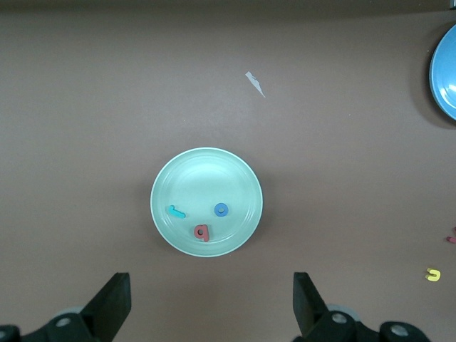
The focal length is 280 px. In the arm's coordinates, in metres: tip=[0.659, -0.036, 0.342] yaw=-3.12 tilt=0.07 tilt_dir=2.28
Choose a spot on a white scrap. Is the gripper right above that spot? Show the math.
White scrap: at (249, 75)
Spot straight below the gripper: (216, 181)
Error right in the image ≈ 0.066 m
Error up in the image ≈ 0.189 m
Image right, in the arm's axes = (cos(yaw), sin(yaw)) = (cos(-3.12), sin(-3.12)) = (-1.000, -0.022)
Image up, in the arm's axes = (-sin(yaw), cos(yaw)) = (0.022, -1.000)
Move = error right · image right + error up · image up = 0.066 · (-1.000, -0.022) + 0.189 · (0.022, -1.000) = (-0.062, -0.190) m
Goal = tip + move = (0.659, -0.036) + (-0.062, -0.190) = (0.597, -0.226) m
Distance to move = √((-0.062)² + (-0.190)²) = 0.200 m
Lined up (within 0.02 m)? 0.200 ≥ 0.02, so no
